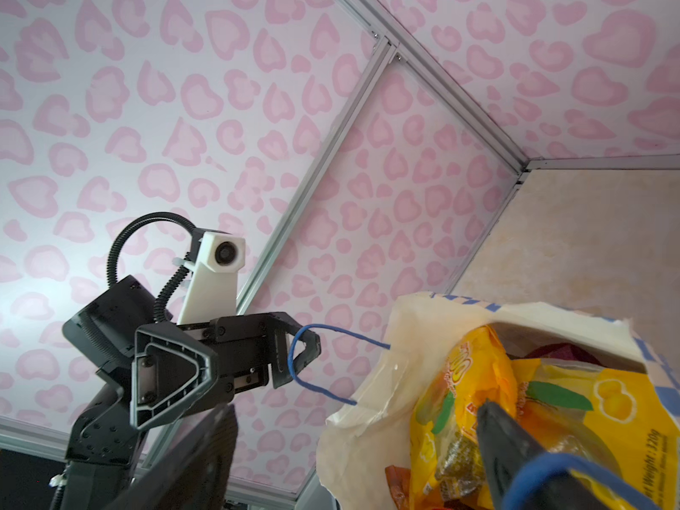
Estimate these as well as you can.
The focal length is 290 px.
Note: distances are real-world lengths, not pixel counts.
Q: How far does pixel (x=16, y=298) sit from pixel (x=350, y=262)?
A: Looks like 65.4 cm.
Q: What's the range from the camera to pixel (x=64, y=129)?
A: About 52.5 cm.
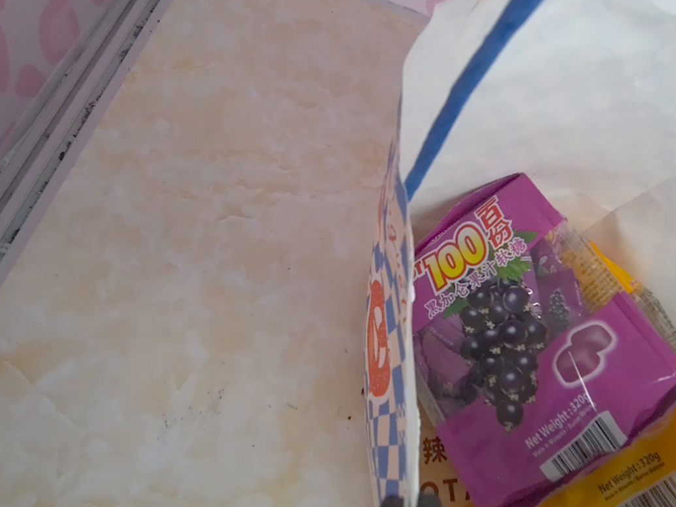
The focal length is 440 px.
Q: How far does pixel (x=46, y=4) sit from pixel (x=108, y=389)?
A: Looks like 34.4 cm.
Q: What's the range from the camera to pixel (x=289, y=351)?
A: About 35.4 cm.
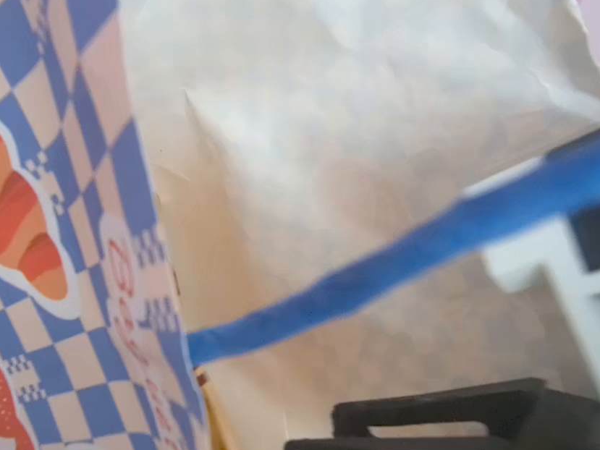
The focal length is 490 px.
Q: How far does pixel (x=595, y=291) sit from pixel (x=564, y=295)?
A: Looks like 0.6 cm.
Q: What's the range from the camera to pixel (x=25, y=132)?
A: About 10.0 cm.
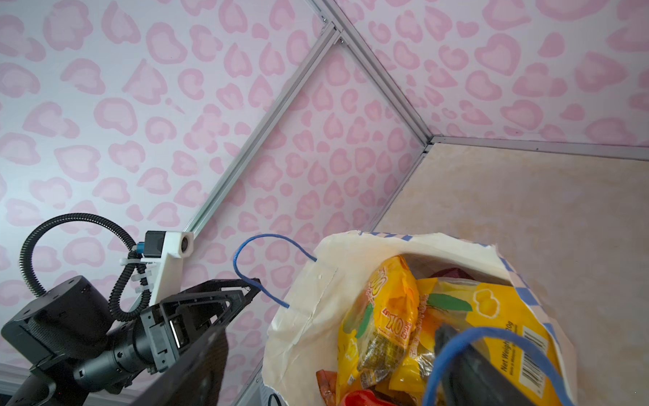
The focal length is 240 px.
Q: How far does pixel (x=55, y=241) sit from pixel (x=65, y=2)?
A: Looks like 43.4 cm.
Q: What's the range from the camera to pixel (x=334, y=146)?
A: About 68.4 cm.
